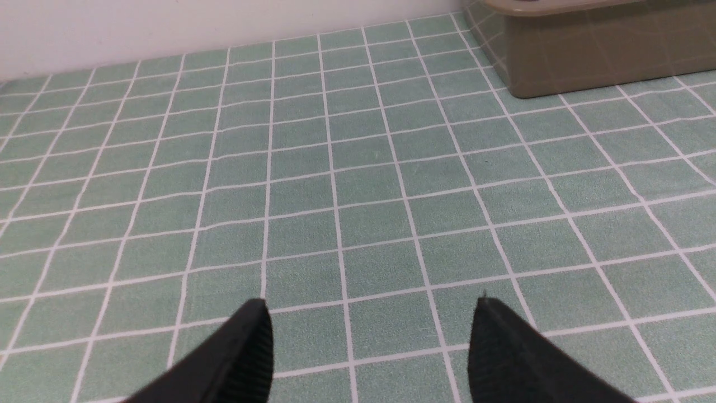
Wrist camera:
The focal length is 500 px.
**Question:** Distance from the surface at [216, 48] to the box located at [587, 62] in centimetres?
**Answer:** 37.0 centimetres

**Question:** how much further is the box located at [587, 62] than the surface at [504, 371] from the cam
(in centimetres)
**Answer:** 29.8 centimetres

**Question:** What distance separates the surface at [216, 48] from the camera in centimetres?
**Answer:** 54.7 centimetres

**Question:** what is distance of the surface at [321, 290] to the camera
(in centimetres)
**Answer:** 29.7 centimetres

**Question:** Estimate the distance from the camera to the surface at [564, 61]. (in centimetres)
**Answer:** 38.8 centimetres

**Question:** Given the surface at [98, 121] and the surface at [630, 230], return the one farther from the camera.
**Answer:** the surface at [98, 121]

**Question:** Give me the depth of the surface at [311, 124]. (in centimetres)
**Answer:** 42.5 centimetres

